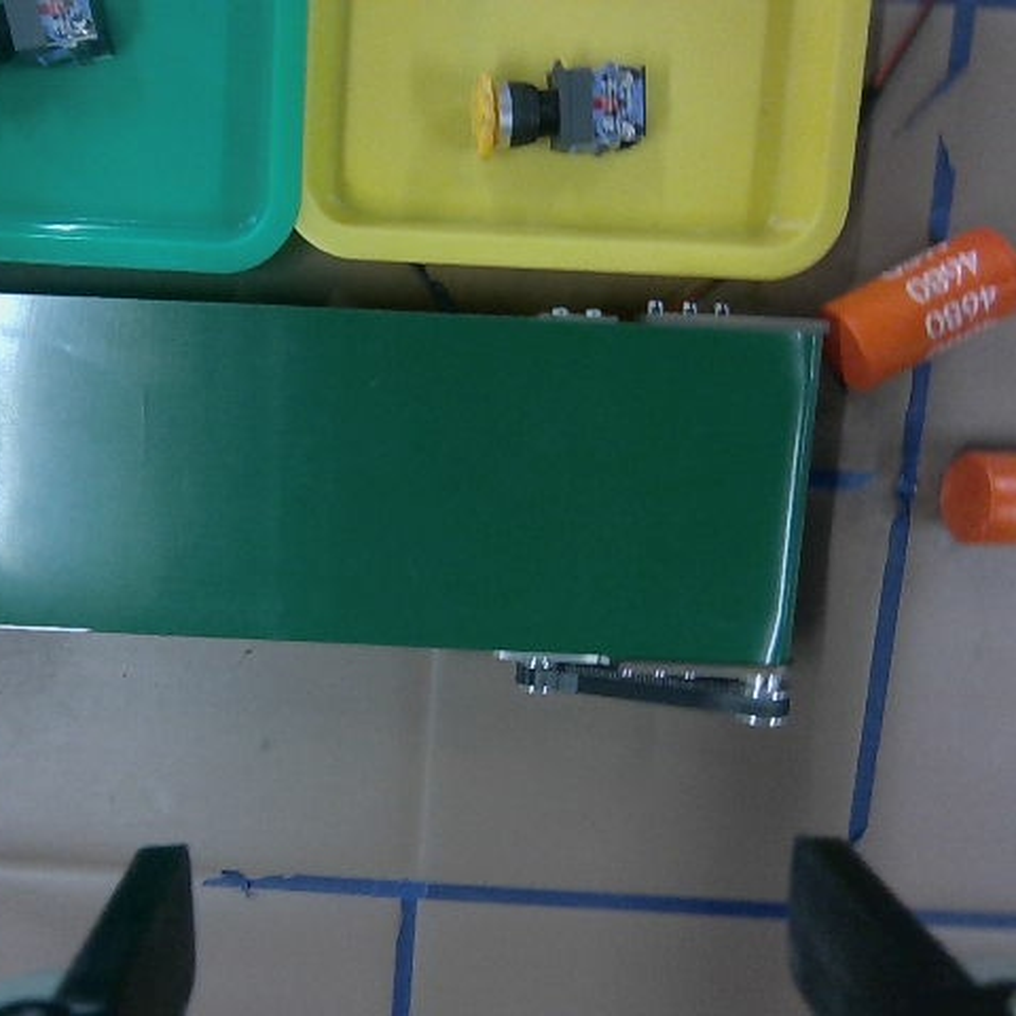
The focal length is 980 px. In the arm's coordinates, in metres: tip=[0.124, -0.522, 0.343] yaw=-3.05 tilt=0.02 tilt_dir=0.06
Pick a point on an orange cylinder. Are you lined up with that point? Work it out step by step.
Orange cylinder: pixel (966, 284)
Going straight down, the gripper lands at: (454, 582)
Gap right in the picture ≈ 0.233 m
Gap up in the picture ≈ 0.128 m
Picture right, in the arm's axes = (cos(yaw), sin(yaw)) = (cos(-3.05), sin(-3.05)) = (-0.996, -0.091)
Picture up, in the arm's axes = (-sin(yaw), cos(yaw)) = (0.091, -0.996)
Move = gap right * picture right + gap up * picture up = 0.233 * (-0.996, -0.091) + 0.128 * (0.091, -0.996) = (-0.220, -0.149) m
Target = tip + move = (0.124, -0.522) + (-0.220, -0.149) = (-0.096, -0.671) m
Distance to move = sqrt((-0.220)^2 + (-0.149)^2) = 0.266 m
Lined up (within 0.02 m)? 0.266 >= 0.02, so no
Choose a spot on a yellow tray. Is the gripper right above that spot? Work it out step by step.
Yellow tray: pixel (735, 185)
Going straight down, the gripper lands at: (454, 582)
Gap right in the picture ≈ 0.140 m
Gap up in the picture ≈ 0.183 m
Picture right, in the arm's axes = (cos(yaw), sin(yaw)) = (cos(-3.05), sin(-3.05)) = (-0.996, -0.091)
Picture up, in the arm's axes = (-sin(yaw), cos(yaw)) = (0.091, -0.996)
Move = gap right * picture right + gap up * picture up = 0.140 * (-0.996, -0.091) + 0.183 * (0.091, -0.996) = (-0.123, -0.195) m
Target = tip + move = (0.124, -0.522) + (-0.123, -0.195) = (0.001, -0.717) m
Distance to move = sqrt((-0.123)^2 + (-0.195)^2) = 0.231 m
Lined up (within 0.02 m)? 0.231 >= 0.02, so no
